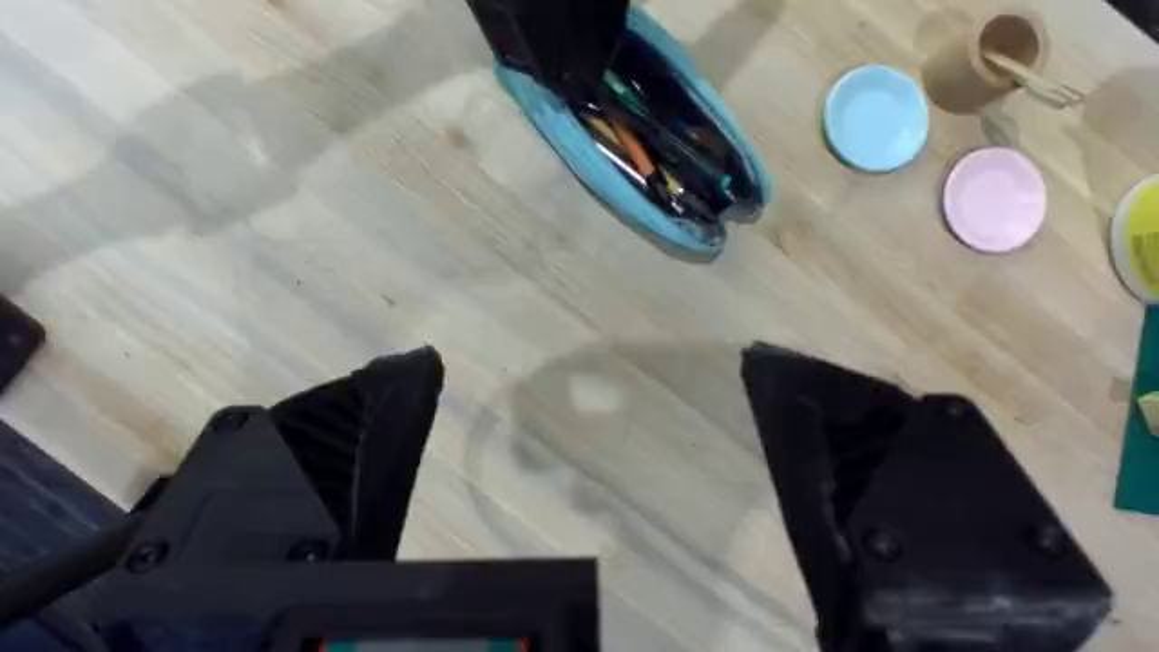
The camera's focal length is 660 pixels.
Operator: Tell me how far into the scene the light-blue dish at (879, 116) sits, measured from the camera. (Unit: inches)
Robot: The camera is 19.7in from the light-blue dish at (879, 116).
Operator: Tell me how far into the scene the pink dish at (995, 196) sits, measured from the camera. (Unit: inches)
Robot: The camera is 19.9in from the pink dish at (995, 196).
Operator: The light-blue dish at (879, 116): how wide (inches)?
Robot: About 3.2in across.
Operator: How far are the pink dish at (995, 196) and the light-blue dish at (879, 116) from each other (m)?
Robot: Estimated: 0.109m.
